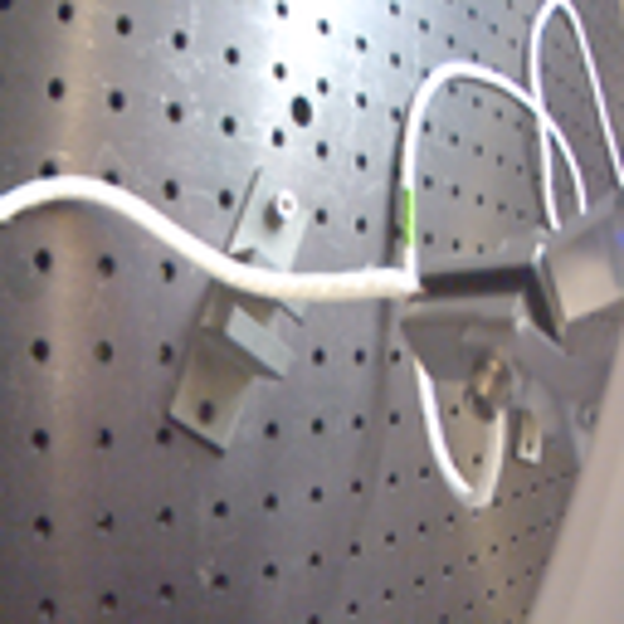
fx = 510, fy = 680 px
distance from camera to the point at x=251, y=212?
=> 0.215 m
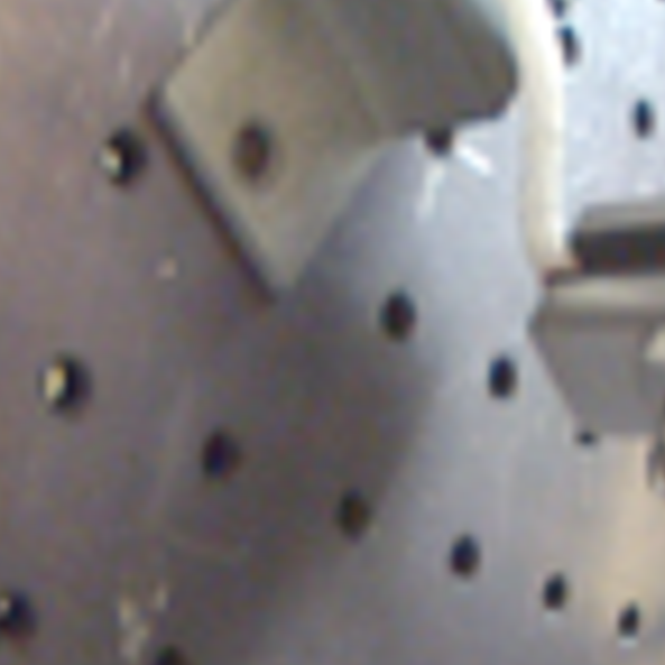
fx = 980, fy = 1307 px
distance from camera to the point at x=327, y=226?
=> 0.144 m
